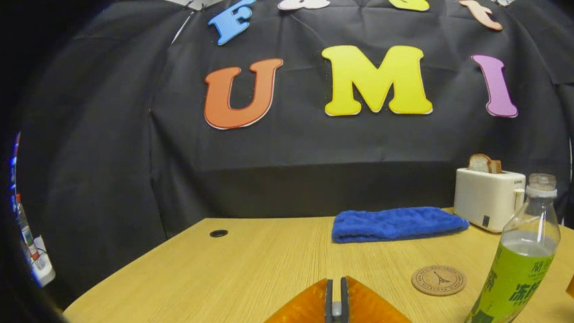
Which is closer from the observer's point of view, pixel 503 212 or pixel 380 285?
pixel 380 285

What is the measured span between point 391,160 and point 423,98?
0.250 m

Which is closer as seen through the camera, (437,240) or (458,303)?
(458,303)

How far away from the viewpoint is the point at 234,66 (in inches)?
28.14

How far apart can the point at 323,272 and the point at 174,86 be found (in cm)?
86.5

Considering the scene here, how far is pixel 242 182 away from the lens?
65.7 cm

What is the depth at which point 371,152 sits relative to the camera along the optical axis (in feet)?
1.839

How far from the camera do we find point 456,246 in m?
0.284

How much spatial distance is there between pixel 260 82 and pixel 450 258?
0.745 meters

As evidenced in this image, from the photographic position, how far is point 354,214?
49.4cm

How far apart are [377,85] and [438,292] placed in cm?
60.9

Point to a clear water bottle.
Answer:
(513, 268)

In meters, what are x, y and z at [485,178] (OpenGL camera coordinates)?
(0.428, -0.022, -0.320)

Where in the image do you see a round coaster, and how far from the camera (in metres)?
(438, 280), 0.201 metres

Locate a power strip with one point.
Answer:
(39, 265)

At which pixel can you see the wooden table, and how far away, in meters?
(227, 282), 0.290 meters

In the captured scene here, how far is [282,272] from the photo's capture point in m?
0.312

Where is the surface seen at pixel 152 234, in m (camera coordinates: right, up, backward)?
(-0.524, -0.272, -0.650)

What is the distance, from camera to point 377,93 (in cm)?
56.8

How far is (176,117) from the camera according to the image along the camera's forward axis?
2.350ft

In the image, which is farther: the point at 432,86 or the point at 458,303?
the point at 432,86
